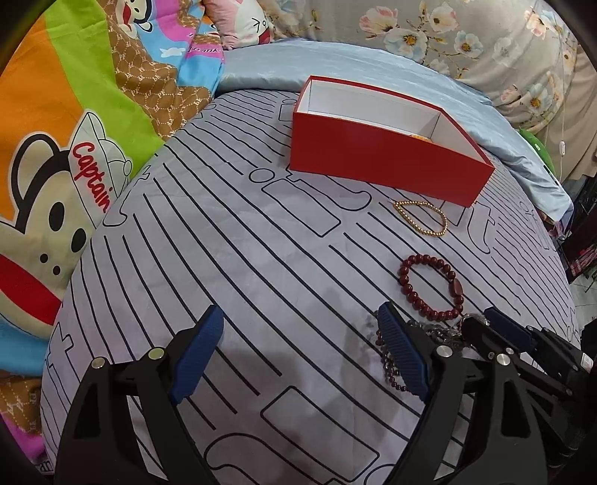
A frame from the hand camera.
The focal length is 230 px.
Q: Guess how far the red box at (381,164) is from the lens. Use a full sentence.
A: From the viewpoint of this photo, the red box at (381,164) is 20.9 centimeters away.
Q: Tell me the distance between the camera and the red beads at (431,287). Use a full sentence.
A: From where the picture was taken, the red beads at (431,287) are about 16.4 centimeters away.
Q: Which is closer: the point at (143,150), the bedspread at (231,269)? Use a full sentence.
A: Depth-wise, of the point at (143,150) and the bedspread at (231,269), the nearer is the bedspread at (231,269).
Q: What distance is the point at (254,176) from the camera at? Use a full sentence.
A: From where the picture was taken, the point at (254,176) is about 21.9 centimeters away.
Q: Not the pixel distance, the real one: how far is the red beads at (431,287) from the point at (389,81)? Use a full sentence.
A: Going straight from the red beads at (431,287) to the point at (389,81) covers 55.5 centimeters.
